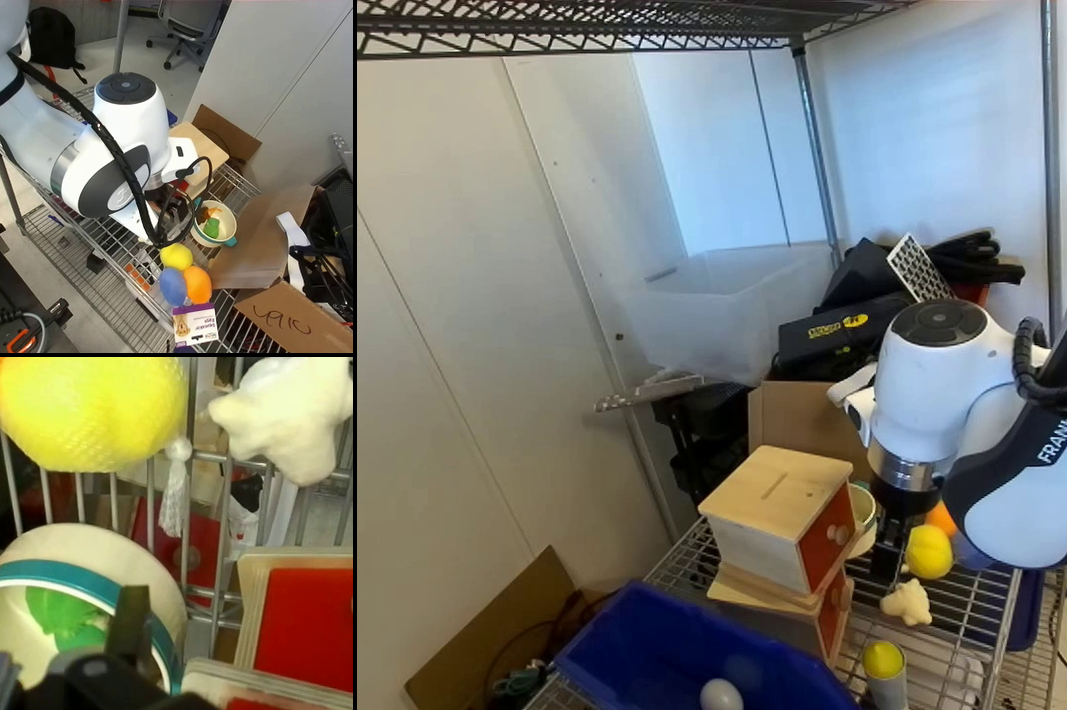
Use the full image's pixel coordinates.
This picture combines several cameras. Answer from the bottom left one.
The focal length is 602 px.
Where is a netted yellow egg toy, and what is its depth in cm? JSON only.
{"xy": [93, 394], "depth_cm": 23.3}
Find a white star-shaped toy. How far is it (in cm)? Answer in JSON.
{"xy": [286, 411], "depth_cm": 24.0}
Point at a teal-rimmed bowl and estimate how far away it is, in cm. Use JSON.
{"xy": [4, 625], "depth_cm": 36.5}
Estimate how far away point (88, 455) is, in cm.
24.7
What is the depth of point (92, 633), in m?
0.351
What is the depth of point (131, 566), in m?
0.310
